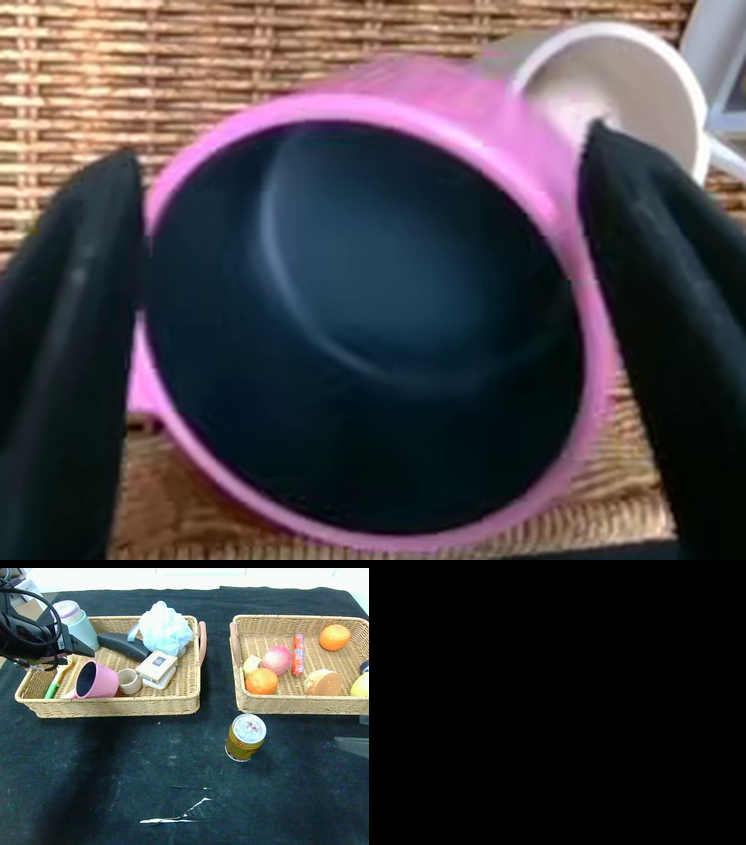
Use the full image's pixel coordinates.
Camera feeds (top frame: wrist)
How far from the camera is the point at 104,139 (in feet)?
0.686

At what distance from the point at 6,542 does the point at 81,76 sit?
158 millimetres

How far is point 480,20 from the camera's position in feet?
0.770

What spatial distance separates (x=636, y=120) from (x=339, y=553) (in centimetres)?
12.7

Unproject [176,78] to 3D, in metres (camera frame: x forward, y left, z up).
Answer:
(0.212, 0.048, 0.049)

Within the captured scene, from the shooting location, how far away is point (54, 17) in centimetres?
20.1

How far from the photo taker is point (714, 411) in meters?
0.091

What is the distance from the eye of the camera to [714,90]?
8.68 inches

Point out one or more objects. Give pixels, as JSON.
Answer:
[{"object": "pan", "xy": [375, 328]}]

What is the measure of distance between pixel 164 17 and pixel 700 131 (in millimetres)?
131

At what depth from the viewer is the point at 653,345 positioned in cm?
10.6

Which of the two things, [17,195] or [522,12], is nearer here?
[17,195]

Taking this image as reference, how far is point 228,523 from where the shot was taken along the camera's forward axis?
0.179 meters

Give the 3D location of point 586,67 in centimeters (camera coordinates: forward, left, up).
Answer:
(21.3, -5.0, 5.0)

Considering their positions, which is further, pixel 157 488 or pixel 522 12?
pixel 522 12

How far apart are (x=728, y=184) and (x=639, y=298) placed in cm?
17.2

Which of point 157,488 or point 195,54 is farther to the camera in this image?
point 195,54

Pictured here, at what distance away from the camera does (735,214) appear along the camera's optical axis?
268 millimetres
